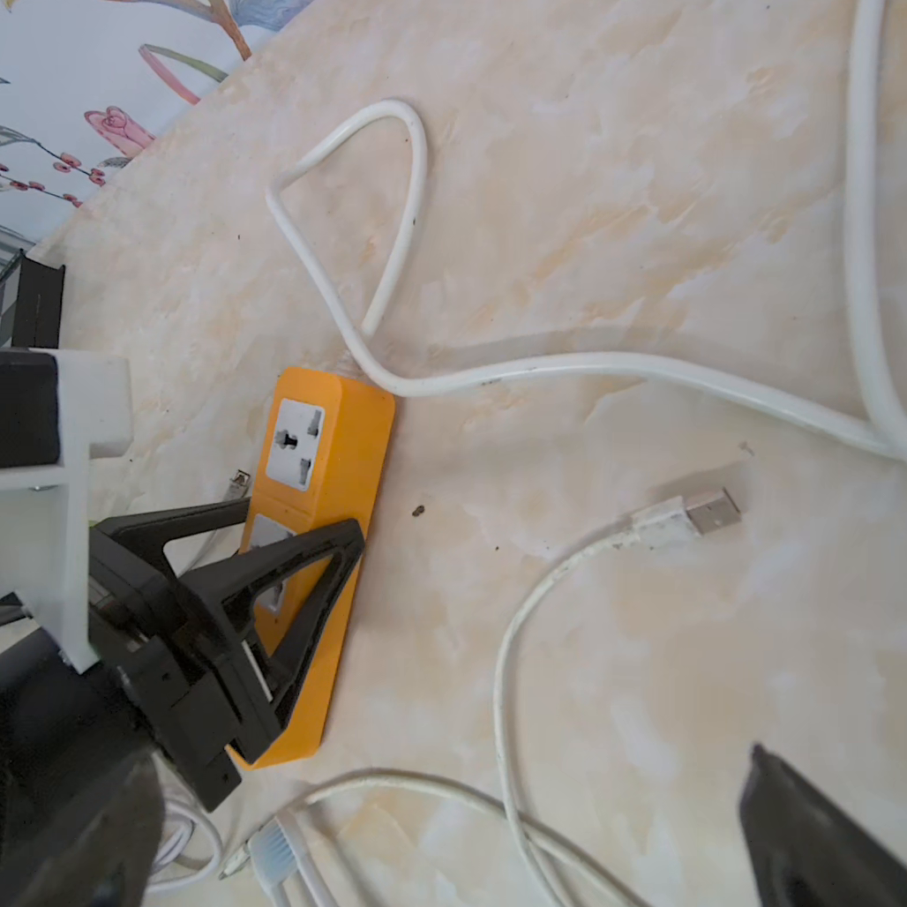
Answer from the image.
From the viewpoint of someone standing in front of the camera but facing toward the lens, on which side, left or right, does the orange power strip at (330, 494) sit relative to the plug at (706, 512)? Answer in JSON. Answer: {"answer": "right"}
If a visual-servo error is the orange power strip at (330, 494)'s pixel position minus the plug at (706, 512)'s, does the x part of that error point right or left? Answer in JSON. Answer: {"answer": "left"}
